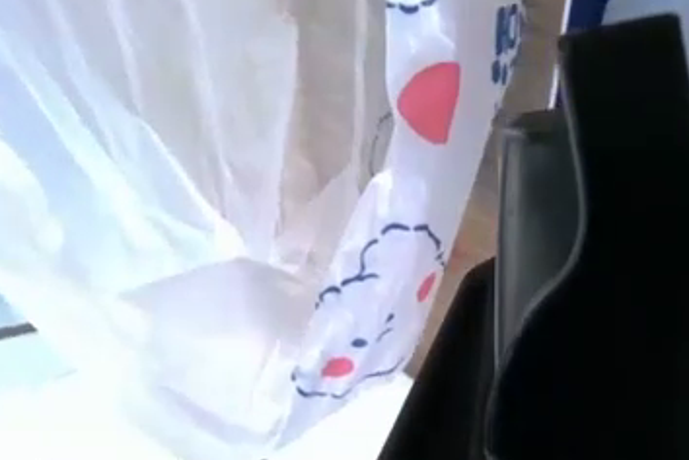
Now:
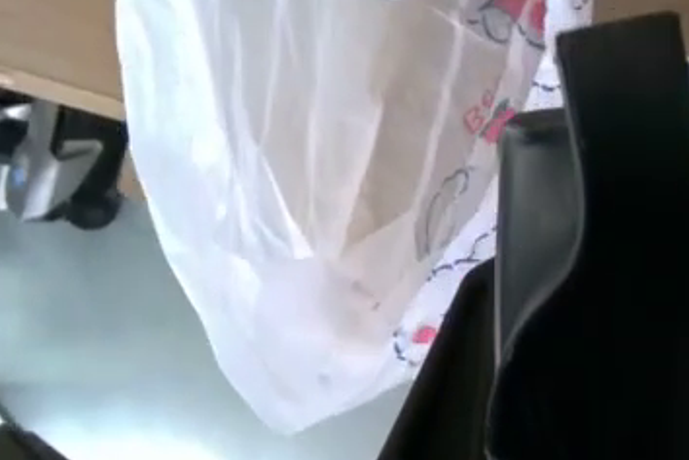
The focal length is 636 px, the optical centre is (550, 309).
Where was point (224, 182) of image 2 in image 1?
[42, 200]
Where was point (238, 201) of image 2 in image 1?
[80, 216]
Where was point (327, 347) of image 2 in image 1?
[258, 362]
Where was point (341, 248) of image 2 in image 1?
[277, 220]
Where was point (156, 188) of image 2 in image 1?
out of view
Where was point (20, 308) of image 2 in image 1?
hidden
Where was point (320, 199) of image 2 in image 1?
[239, 164]
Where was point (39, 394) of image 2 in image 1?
hidden
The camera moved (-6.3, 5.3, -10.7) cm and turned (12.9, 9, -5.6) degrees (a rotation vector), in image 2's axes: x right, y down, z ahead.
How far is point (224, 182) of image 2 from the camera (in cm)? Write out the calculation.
Same point in image 1: (42, 200)
Lens distortion: too large to triangulate
Depth: about 32.0 cm
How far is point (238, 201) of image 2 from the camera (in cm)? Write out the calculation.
Same point in image 1: (80, 216)
Lens distortion: too large to triangulate
Depth: about 33.5 cm
